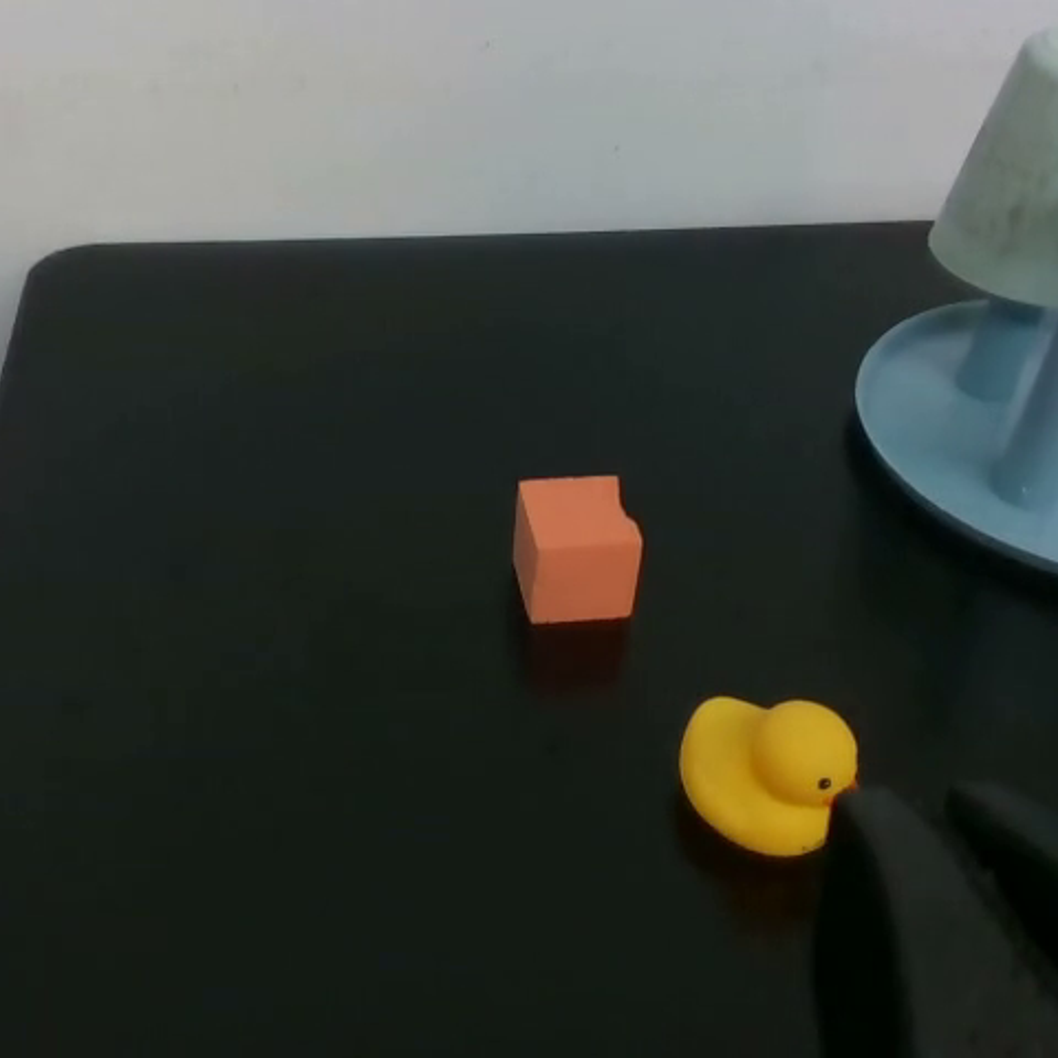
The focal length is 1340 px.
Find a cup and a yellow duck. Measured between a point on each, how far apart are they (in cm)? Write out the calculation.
Cup: at (1037, 166), depth ~ 52.6 cm
Yellow duck: at (768, 772), depth ~ 40.9 cm
Gap in the image plane ~ 25.5 cm
Depth gap = 52.6 - 40.9 = 11.7 cm
Distance = sqrt(gap in the image plane**2 + depth gap**2) = sqrt(25.5**2 + 11.7**2) = 28.1 cm
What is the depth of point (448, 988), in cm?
38.1
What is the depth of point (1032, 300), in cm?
55.1
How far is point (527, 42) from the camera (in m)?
0.678
